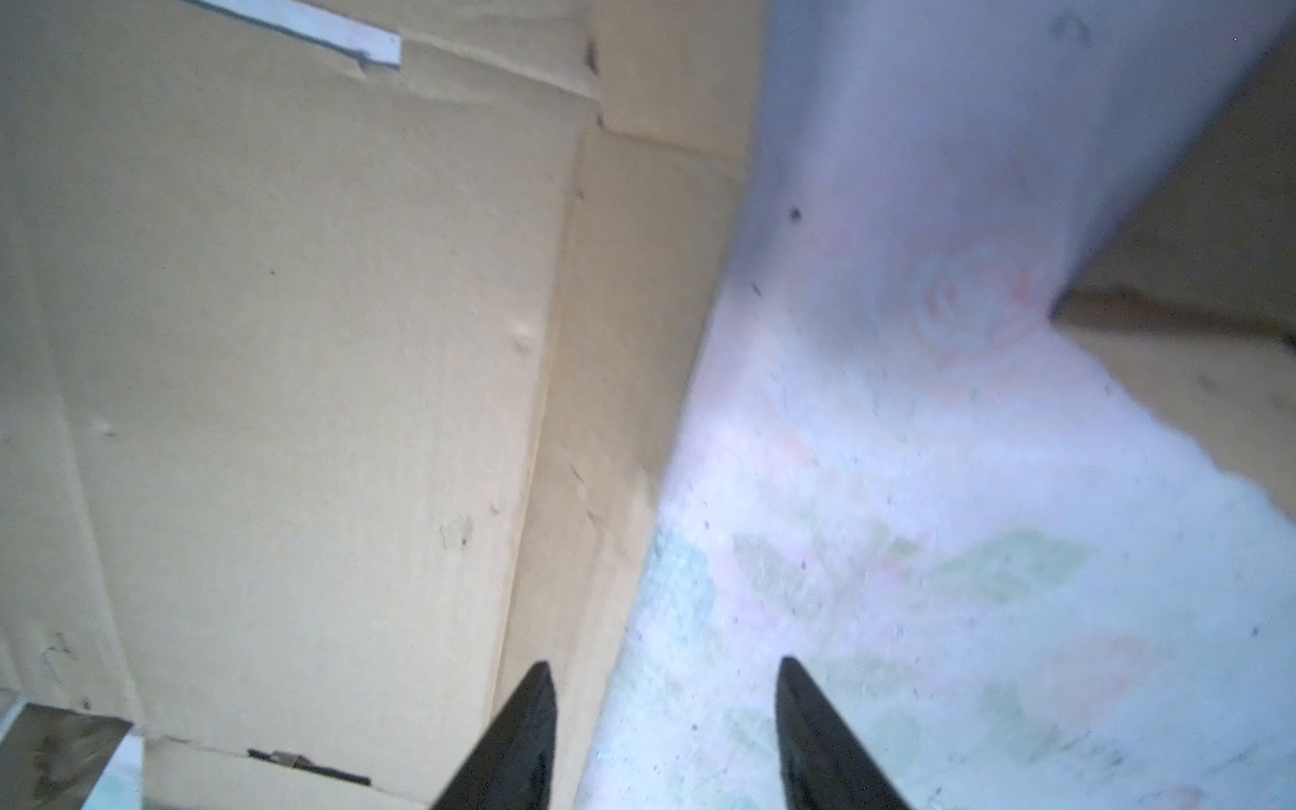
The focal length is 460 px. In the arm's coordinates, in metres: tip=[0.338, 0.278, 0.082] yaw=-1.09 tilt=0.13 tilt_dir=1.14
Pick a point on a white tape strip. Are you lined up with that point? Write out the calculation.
White tape strip: pixel (339, 32)
Where the gripper would land: (669, 508)
Gap right in the image ≈ -0.081 m
Gap up in the image ≈ 0.126 m
Image right, in the arm's axes = (cos(yaw), sin(yaw)) = (cos(-1.09), sin(-1.09)) = (0.462, -0.887)
Image up, in the arm's axes = (-sin(yaw), cos(yaw)) = (0.887, 0.462)
Move = gap right × image right + gap up × image up = -0.081 × (0.462, -0.887) + 0.126 × (0.887, 0.462) = (0.074, 0.130) m
Target = tip + move = (0.338, 0.278) + (0.074, 0.130) = (0.412, 0.408) m
Distance to move = √(0.074² + 0.130²) = 0.150 m
Lined up (within 0.02 m)? 0.150 ≥ 0.02, so no
